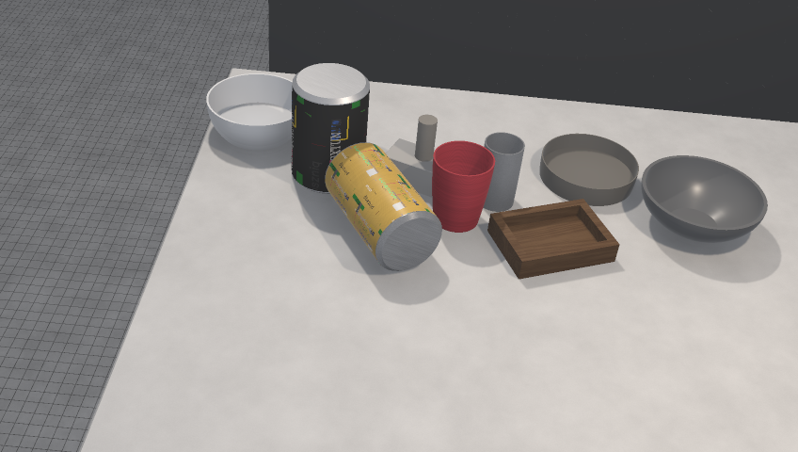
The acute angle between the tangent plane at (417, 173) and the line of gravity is 1 deg.
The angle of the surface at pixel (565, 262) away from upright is 0 deg.
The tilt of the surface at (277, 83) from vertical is 6 deg.
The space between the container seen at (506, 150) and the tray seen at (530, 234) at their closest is 24 mm.
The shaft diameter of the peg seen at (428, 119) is 19 mm.
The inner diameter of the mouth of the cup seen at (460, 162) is 55 mm.
